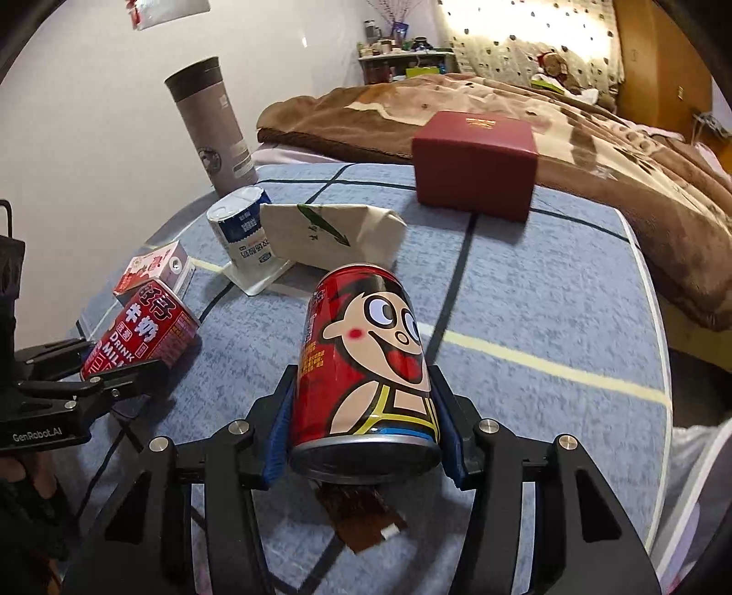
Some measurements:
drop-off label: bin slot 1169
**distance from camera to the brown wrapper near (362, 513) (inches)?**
3.7 inches

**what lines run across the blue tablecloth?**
It has dark lines and a pale yellow stripe crossing it.

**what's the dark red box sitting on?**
It's on the table with the blue cloth, near the bed.

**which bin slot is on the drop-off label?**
slot 1169

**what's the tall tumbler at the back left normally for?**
holding drinks

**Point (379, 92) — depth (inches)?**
25.4 inches

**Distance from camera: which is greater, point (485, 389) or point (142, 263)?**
point (142, 263)

